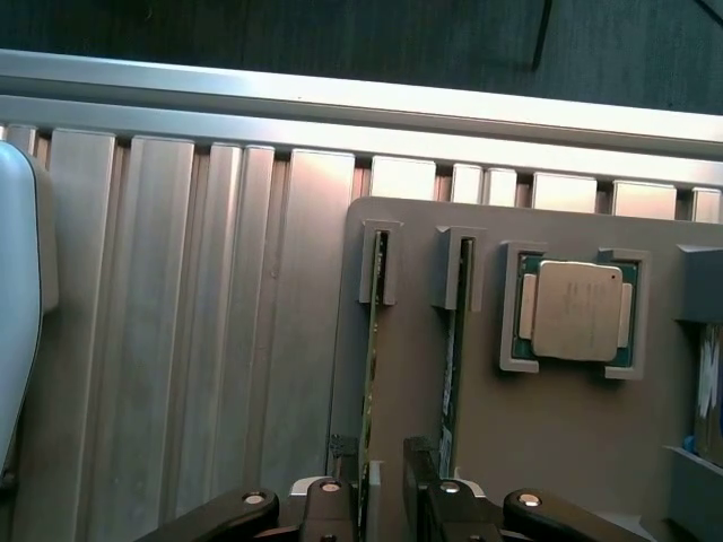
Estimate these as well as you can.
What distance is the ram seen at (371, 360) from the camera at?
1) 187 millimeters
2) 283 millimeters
1
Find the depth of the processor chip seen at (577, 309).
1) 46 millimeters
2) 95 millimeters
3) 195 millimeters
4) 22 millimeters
3
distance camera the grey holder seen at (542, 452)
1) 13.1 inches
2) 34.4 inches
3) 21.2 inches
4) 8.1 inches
4
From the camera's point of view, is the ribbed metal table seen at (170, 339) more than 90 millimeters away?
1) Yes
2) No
1
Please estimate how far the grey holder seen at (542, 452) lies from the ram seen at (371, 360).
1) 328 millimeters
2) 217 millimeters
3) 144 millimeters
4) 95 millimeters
4
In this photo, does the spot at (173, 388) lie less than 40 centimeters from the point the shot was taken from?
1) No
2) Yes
2
